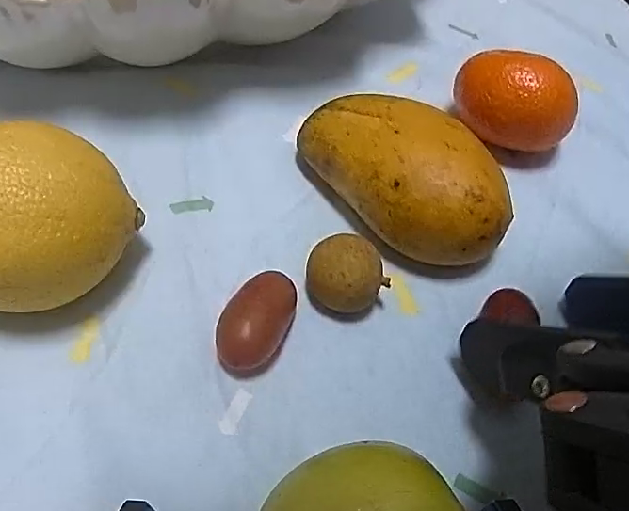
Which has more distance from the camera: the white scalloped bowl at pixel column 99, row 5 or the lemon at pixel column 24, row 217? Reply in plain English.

The white scalloped bowl is the farther one.

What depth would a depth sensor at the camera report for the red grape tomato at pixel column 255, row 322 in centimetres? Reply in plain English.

15.0 cm, roughly.

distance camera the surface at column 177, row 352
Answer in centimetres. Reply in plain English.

It's roughly 15.4 cm from the lens.

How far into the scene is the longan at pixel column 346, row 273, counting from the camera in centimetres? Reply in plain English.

The depth is 15.8 cm.

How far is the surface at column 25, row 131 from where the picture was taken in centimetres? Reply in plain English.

Depth: 13.7 cm.

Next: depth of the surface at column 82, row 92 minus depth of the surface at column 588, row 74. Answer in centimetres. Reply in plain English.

Approximately -4.5 cm.

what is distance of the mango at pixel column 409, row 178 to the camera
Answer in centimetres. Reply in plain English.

The depth is 16.3 cm.

